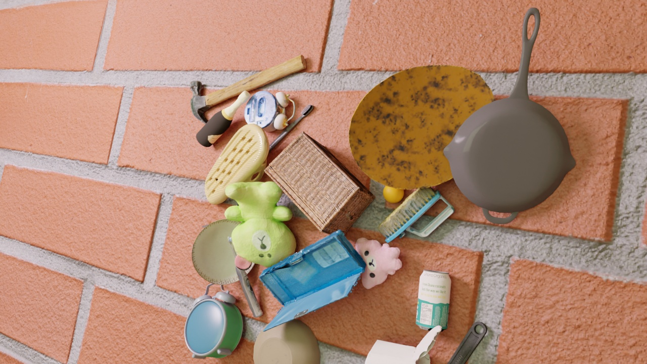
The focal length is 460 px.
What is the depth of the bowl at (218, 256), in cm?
103.6
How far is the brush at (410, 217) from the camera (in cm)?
86.6
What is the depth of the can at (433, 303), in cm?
82.4
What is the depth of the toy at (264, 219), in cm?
98.4
